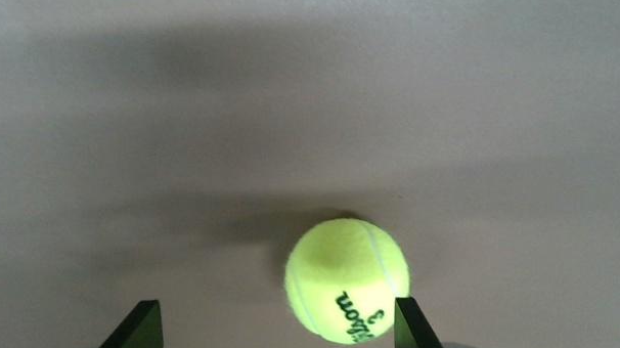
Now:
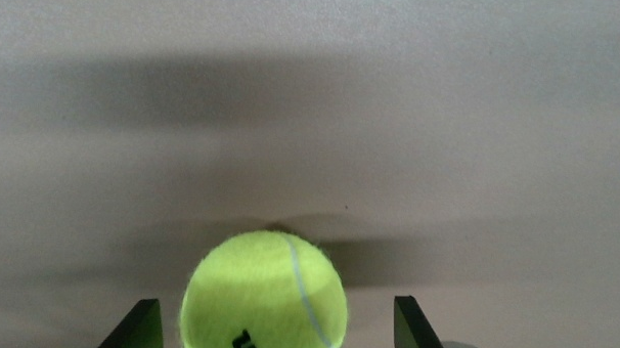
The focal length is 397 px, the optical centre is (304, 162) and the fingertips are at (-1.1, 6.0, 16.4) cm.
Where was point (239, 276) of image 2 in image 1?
[335, 254]
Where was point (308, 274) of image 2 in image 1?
[383, 250]
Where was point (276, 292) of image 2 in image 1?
[363, 264]
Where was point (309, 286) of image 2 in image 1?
[385, 258]
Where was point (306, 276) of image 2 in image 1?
[382, 252]
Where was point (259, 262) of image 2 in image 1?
[348, 243]
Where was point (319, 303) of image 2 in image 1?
[392, 270]
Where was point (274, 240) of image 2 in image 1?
[354, 225]
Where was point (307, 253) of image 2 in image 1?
[379, 234]
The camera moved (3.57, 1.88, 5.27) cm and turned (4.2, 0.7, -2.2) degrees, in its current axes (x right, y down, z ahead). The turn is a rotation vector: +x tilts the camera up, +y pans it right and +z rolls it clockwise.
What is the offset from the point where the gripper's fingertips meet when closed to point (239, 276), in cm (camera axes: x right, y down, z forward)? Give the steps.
Match in image 1: (335, 254)
Lens distortion: small
With the camera's turn undone = (335, 254) rotated by (-4.2, -0.7, 2.2) degrees = (327, 286)
Parallax in x = 327 − 239 = 88 px
Pixels from centre = 327 − 304 = 23 px
Depth = (focal length × move right − pixels from centre × move ahead) / parallax = (397 × 3.57 − 23 × 5.27) / 88 = (1417.29 − 121.21) / 88 = 1296.08 / 88 = 14.7 cm
Right of the camera = (x − centre x) × depth / focal length = (239 − 304) × 14.7 / 397 = -2.4 cm
Down from the camera = (y − centre y) × depth / focal length = (276 − 162) × 14.7 / 397 = 4.2 cm
From the fingertips = (right, down, depth) − fingertips = (-2.4, 4.2, 14.7) − (-1.1, 6.0, 16.4) = (-1.3, -1.8, -1.7) cm
Between the fingers? no
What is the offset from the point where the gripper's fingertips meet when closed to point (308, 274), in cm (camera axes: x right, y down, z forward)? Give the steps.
Match in image 1: (383, 250)
Lens distortion: small
With the camera's turn undone = (383, 250) rotated by (-4.2, -0.7, 2.2) degrees = (375, 284)
Parallax in x = 375 − 308 = 67 px
Pixels from centre = 375 − 304 = 71 px
Depth = (focal length × move right − pixels from centre × move ahead) / parallax = (397 × 3.57 − 71 × 5.27) / 67 = (1417.29 − 374.17) / 67 = 1043.12 / 67 = 15.6 cm
Right of the camera = (x − centre x) × depth / focal length = (308 − 304) × 15.6 / 397 = 0.2 cm
Down from the camera = (y − centre y) × depth / focal length = (274 − 162) × 15.6 / 397 = 4.4 cm
From the fingertips = (right, down, depth) − fingertips = (0.2, 4.4, 15.6) − (-1.1, 6.0, 16.4) = (1.3, -1.6, -0.8) cm
Between the fingers? maybe
